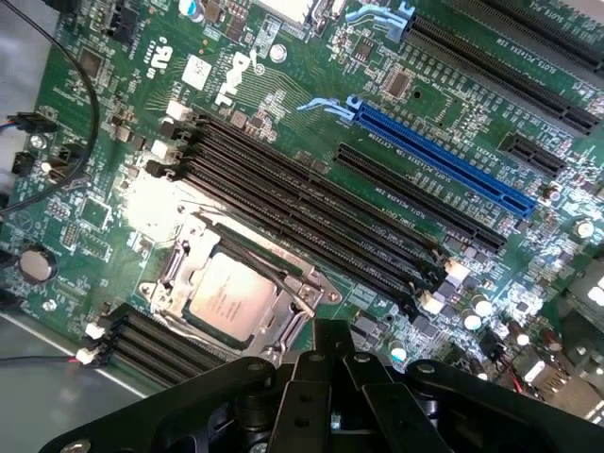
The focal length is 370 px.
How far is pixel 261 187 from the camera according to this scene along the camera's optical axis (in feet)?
0.627

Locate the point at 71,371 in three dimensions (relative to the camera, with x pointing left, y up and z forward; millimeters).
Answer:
(141, -86, 224)

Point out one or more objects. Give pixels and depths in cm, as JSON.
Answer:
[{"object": "metal-framed socket", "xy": [175, 274], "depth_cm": 20.9}, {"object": "cpu", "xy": [228, 298], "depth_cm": 20.4}, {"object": "green motherboard", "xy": [284, 66], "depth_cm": 17.5}]

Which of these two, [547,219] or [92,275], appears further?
[92,275]

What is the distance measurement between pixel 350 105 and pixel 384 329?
0.119m

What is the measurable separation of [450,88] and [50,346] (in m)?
0.272

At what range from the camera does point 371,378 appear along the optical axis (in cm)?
9.8

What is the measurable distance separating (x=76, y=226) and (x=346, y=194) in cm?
15.8

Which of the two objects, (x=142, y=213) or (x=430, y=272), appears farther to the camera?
(x=142, y=213)

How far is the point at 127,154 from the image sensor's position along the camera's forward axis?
0.653 ft

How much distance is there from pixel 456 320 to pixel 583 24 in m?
0.144

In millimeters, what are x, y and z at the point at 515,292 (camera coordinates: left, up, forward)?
(-109, -31, 187)

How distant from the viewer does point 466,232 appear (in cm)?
17.3

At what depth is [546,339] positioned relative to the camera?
184 millimetres

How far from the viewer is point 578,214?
173 mm

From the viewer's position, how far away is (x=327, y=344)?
0.123 meters

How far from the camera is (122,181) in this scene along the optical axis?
20.4 centimetres

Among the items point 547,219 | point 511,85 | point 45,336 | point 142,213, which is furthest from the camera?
point 45,336
